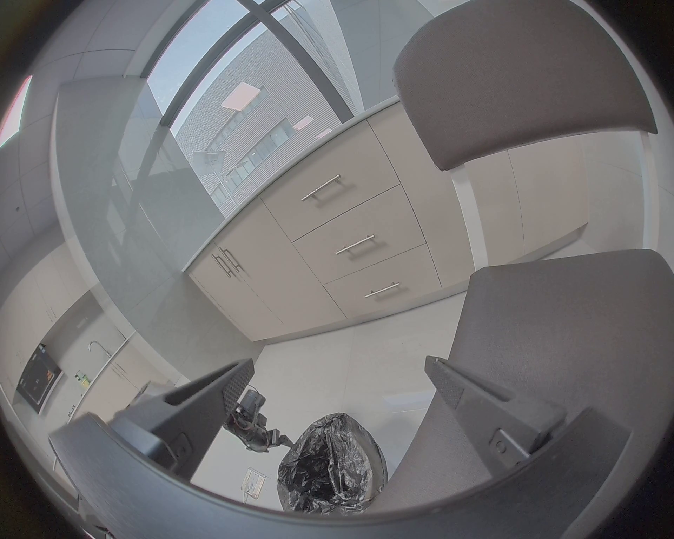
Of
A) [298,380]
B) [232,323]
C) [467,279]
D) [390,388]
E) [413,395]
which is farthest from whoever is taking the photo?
[232,323]

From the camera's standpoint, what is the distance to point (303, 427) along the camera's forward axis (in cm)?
58.7

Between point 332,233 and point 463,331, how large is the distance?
52.8cm

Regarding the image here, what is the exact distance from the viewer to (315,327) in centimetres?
102.9

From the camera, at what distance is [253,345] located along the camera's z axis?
1194 millimetres

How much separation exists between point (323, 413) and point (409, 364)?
0.392 meters

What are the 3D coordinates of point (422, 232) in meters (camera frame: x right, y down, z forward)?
(0.291, -0.127, 0.574)

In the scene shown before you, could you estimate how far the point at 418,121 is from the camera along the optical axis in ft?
0.596

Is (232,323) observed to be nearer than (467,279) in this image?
No

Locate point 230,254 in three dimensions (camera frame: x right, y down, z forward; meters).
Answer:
(-0.509, -0.072, 0.794)

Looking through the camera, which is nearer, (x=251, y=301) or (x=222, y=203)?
(x=251, y=301)

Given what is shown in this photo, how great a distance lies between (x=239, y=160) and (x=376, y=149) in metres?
1.018

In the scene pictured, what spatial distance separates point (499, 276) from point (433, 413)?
0.203 metres

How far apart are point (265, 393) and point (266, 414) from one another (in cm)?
14.4

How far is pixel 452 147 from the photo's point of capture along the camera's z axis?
177mm

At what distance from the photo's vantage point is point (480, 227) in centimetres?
22.8

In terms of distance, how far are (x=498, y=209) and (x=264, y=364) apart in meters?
1.462

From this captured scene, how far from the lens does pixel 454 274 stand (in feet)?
2.051

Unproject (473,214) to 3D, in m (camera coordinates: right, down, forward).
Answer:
(0.205, -0.082, 0.226)

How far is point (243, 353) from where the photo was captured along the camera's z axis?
1104 millimetres

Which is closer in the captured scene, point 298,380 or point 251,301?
point 298,380

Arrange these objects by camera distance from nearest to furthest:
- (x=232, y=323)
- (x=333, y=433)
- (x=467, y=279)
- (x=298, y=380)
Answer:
(x=333, y=433)
(x=467, y=279)
(x=298, y=380)
(x=232, y=323)

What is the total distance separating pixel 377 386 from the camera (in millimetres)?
609
